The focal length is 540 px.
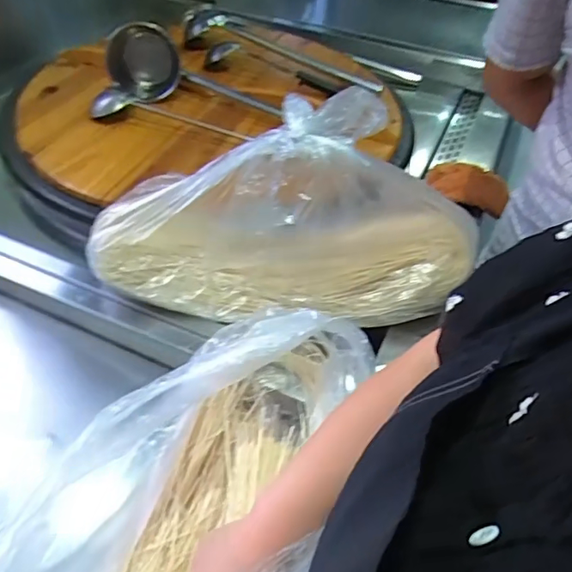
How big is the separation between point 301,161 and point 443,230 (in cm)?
23.0

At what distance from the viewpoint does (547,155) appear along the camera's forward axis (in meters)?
0.658

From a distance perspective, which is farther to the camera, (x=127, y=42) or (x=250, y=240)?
(x=127, y=42)

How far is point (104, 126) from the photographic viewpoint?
994 millimetres

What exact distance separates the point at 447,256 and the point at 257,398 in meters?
0.312

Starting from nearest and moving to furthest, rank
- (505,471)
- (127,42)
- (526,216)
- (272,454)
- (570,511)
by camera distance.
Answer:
1. (570,511)
2. (505,471)
3. (272,454)
4. (526,216)
5. (127,42)

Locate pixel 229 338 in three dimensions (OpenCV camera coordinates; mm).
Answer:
(-61, 57, 583)

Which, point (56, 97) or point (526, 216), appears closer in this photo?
point (526, 216)

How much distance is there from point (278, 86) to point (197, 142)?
25.7 cm

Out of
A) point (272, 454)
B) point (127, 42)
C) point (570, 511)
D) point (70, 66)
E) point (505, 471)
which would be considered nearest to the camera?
point (570, 511)

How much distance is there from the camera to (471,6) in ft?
6.024

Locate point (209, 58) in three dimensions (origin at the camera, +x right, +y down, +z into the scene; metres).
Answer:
(-0.176, -0.519, 1.227)

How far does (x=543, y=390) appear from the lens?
24.0 cm

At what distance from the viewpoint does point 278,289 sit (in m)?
0.740

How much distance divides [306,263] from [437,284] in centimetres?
18.0

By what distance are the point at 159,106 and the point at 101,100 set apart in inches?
5.07

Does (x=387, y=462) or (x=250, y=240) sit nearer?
(x=387, y=462)

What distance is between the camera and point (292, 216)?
0.656 m

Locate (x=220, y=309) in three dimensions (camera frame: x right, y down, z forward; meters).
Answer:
(-0.087, 0.031, 0.715)

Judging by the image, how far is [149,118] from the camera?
1021 millimetres

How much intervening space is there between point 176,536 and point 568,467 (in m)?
0.469

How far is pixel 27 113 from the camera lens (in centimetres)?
111.0

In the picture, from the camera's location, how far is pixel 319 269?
2.478 feet
